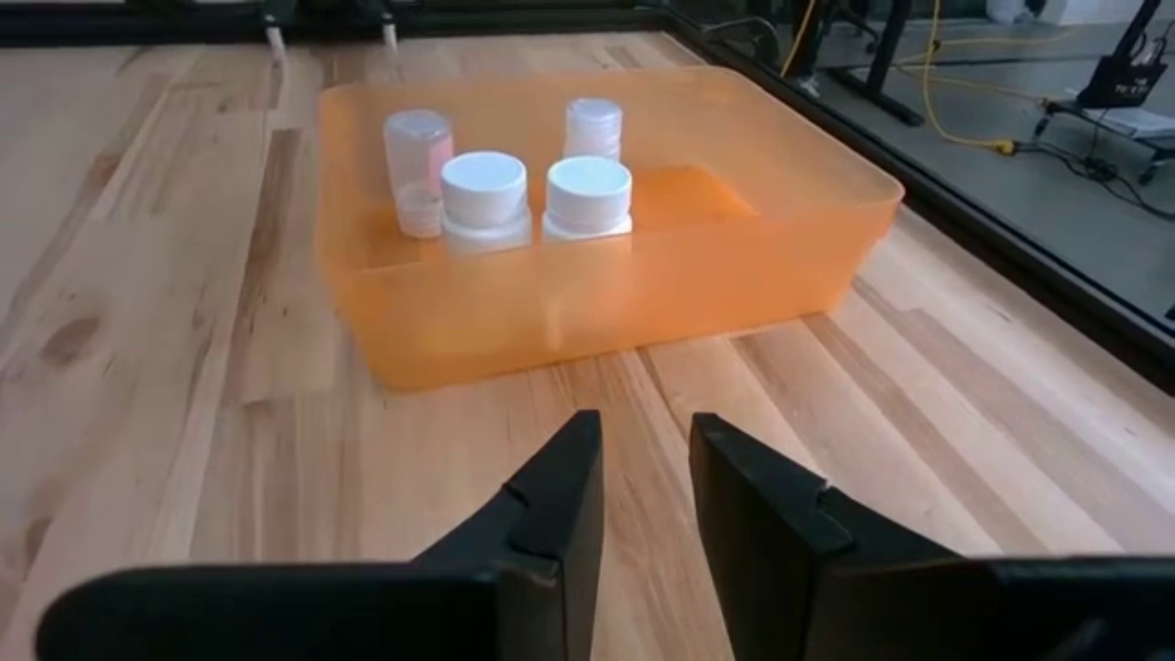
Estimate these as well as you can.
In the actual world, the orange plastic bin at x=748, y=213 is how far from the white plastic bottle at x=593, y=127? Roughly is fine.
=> 4 in.
